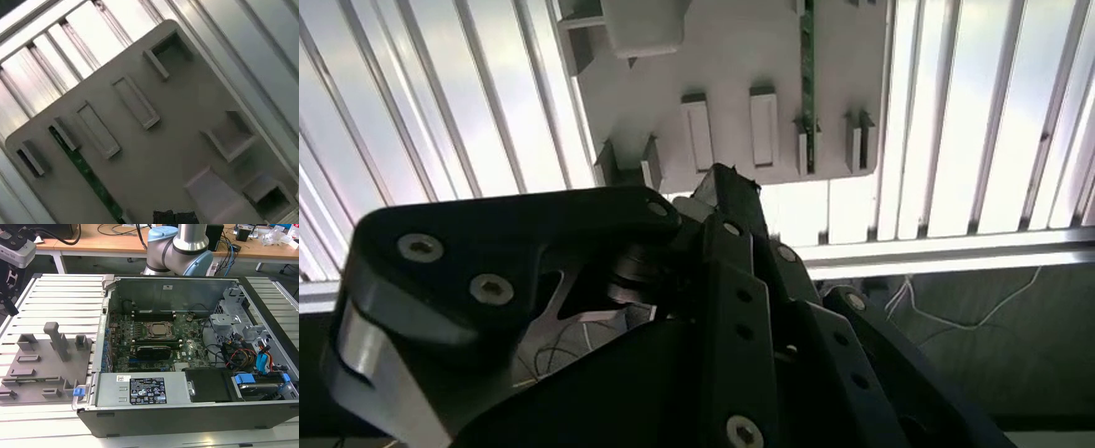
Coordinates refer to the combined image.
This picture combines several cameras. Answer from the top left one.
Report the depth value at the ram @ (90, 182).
Approximately 33.5 centimetres.

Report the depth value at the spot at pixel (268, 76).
Approximately 37.0 centimetres.

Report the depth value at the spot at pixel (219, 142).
Approximately 32.7 centimetres.

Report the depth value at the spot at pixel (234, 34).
Approximately 36.9 centimetres.

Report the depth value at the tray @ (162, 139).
Approximately 36.1 centimetres.

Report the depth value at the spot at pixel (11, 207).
Approximately 36.7 centimetres.

